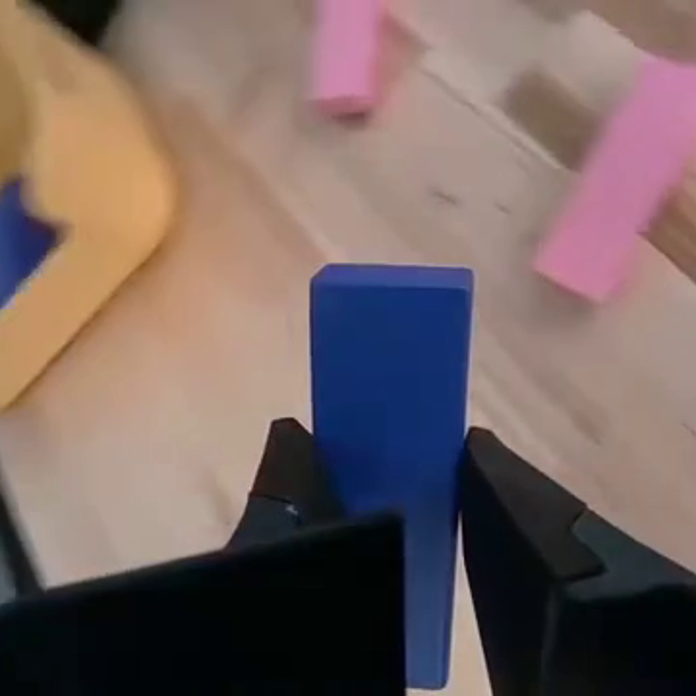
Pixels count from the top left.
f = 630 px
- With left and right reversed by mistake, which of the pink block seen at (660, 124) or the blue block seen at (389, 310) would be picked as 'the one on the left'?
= the pink block
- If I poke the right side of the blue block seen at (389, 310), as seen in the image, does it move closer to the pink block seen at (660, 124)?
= no
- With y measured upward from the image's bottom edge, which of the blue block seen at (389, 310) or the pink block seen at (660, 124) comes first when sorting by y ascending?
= the blue block
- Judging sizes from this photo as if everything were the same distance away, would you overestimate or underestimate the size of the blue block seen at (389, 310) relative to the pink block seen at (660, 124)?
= overestimate
